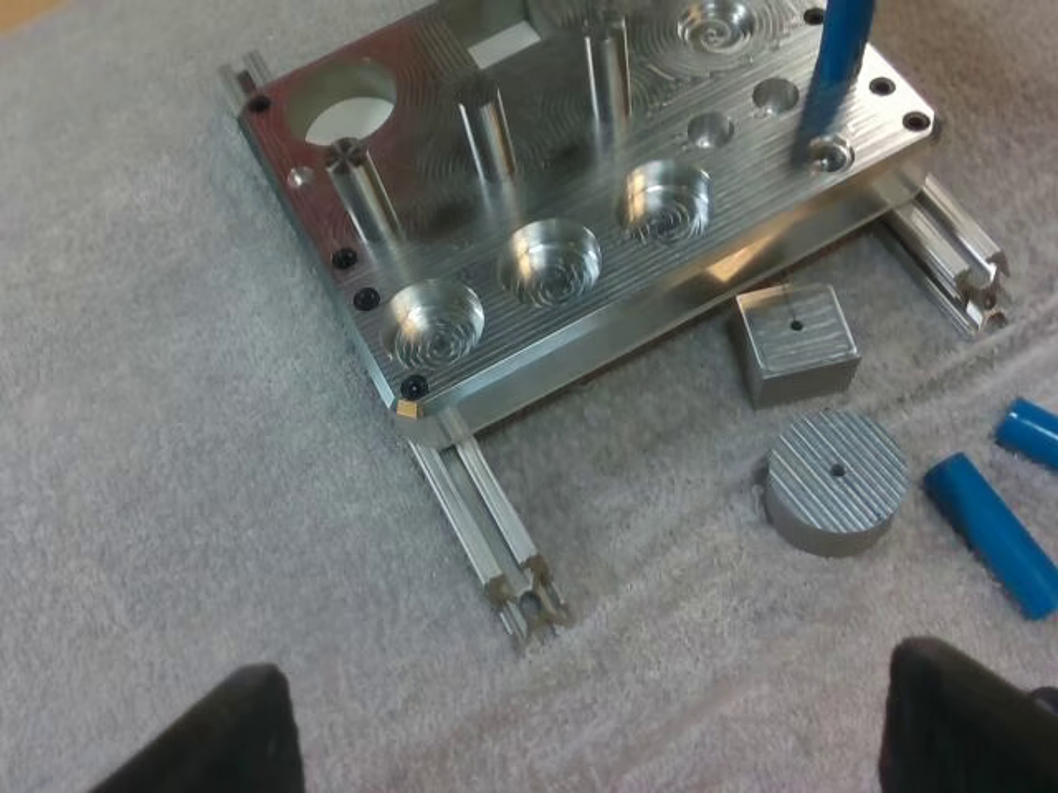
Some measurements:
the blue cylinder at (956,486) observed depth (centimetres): 38
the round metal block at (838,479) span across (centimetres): 5
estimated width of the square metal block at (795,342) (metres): 0.04
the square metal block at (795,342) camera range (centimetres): 40
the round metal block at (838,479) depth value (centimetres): 37
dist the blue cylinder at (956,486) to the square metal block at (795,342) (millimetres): 80
